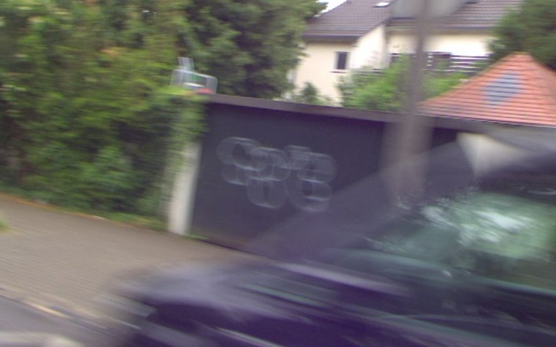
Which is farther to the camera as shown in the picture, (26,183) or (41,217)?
(26,183)

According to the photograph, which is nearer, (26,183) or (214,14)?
(26,183)

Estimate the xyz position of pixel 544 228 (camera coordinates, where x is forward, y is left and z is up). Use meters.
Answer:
(1.90, -0.80, -0.16)

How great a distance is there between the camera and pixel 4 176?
14244 mm

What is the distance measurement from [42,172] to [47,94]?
148 cm

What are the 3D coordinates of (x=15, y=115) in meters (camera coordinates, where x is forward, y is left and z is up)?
(13.04, 5.07, 1.08)

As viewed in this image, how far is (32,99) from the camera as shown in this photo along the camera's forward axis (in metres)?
13.0

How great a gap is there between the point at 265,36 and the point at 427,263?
61.2 ft

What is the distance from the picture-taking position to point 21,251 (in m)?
8.11

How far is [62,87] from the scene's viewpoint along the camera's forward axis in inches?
505

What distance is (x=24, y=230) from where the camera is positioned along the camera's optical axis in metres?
9.57

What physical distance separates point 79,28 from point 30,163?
3.45 meters

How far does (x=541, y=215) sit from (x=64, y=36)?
1281cm

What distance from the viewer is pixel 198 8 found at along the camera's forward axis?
77.0 feet

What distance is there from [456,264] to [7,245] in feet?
21.7

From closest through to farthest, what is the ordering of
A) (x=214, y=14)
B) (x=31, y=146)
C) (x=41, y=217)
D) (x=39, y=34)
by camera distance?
(x=41, y=217), (x=39, y=34), (x=31, y=146), (x=214, y=14)

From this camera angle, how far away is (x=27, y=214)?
1117 centimetres

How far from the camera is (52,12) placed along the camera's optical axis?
13.0 m

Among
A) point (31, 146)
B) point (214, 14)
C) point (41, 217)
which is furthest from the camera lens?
point (214, 14)

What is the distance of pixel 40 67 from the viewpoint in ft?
40.6

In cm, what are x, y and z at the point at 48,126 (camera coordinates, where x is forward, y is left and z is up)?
(1280, 437, 86)

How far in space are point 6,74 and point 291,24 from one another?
1225 cm

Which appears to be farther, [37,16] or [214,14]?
[214,14]
